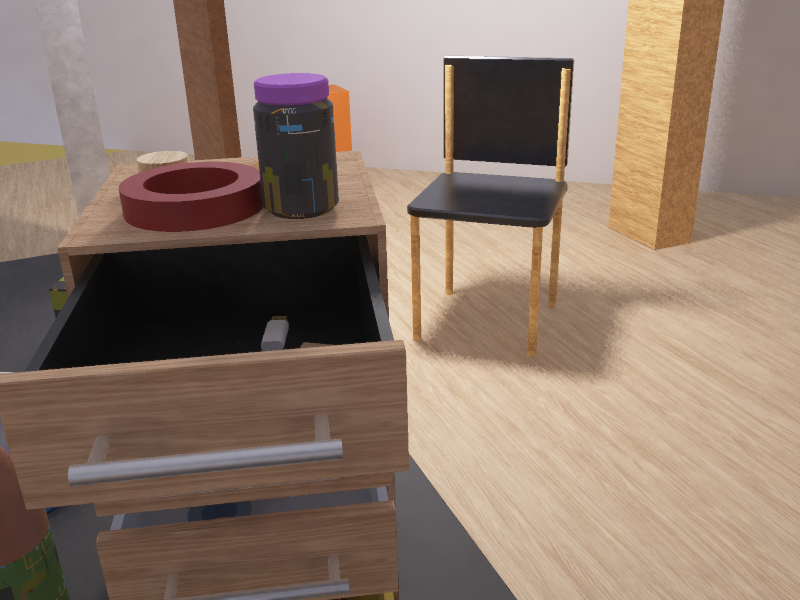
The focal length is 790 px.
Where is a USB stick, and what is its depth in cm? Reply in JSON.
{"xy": [275, 334], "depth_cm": 62.0}
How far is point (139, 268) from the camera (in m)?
0.64
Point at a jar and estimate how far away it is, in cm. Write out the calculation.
Pixel: (296, 145)
Opposite edges: (289, 73), (304, 218)
Size in pixels = sqrt((304 - 289)**2 + (218 - 73)**2) = 146 px
Real size ~ 11.0 cm
Depth = focal length * real size / size in pixels = 790 * 11.0 / 146 = 59.5 cm
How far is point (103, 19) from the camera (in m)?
4.73
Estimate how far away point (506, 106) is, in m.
2.58
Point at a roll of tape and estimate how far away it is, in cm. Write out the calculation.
Pixel: (191, 206)
Opposite edges: (121, 204), (260, 189)
Size in pixels = sqrt((260 - 121)**2 + (204 - 189)**2) = 140 px
Real size ~ 10.7 cm
Depth = focal length * real size / size in pixels = 790 * 10.7 / 140 = 60.4 cm
